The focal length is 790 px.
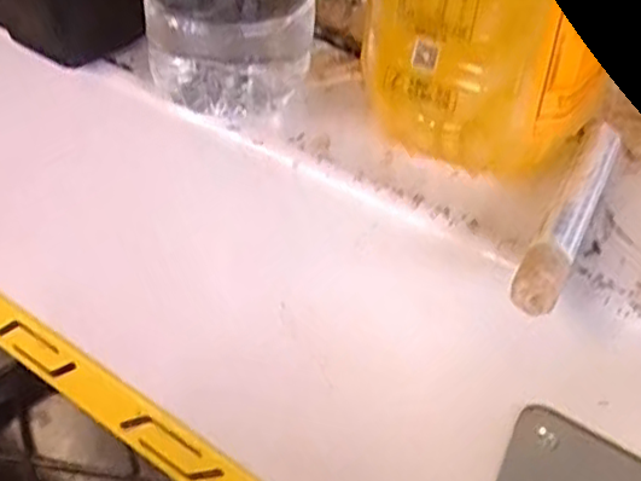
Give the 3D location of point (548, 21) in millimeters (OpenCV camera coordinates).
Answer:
(66, -64, 231)

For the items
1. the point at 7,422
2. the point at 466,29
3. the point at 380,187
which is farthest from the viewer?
the point at 7,422

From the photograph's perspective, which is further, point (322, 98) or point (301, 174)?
point (322, 98)

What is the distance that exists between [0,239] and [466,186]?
2.381 ft

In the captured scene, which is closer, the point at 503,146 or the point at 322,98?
the point at 503,146

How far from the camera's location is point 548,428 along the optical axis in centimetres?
25.9

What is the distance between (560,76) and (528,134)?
0.83 inches

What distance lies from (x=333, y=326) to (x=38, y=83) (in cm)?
36.1

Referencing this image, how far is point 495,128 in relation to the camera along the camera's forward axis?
0.258 meters

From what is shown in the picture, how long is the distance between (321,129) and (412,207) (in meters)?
0.054

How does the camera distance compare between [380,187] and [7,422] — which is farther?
[7,422]

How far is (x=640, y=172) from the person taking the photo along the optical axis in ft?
0.928

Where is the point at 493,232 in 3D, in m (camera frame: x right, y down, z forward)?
(0.054, -0.002, 0.248)

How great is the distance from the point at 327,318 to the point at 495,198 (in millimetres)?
83

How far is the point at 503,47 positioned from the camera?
239mm

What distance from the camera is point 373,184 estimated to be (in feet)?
0.881

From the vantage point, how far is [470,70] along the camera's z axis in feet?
0.814

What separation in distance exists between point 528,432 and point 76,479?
55.2cm

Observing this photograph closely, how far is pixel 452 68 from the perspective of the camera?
9.84 inches

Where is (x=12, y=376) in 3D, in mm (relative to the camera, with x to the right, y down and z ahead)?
(-299, 132, 754)

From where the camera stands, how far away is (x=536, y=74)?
0.790 ft

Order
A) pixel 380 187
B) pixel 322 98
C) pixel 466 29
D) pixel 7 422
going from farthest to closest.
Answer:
pixel 7 422, pixel 322 98, pixel 380 187, pixel 466 29

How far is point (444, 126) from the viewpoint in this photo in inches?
10.56
